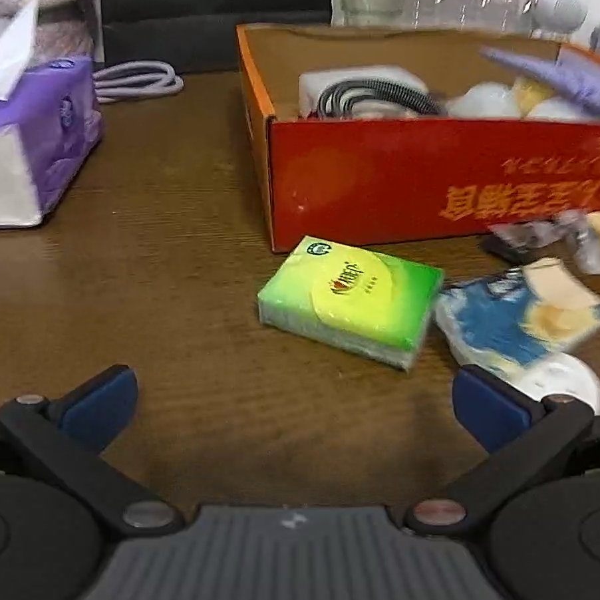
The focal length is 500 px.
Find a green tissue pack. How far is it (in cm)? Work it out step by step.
Pixel: (358, 300)
Opposite edges: (277, 272), (428, 321)
Size in the image = √((428 - 277)² + (321 - 272)²) = 159 px
Physical size ≈ 6.5 cm
Depth = focal length · physical size / size in the image = 500 · 6.5 / 159 = 20.4 cm
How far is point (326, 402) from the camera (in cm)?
17.7
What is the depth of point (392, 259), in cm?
21.3
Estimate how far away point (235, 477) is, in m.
0.152
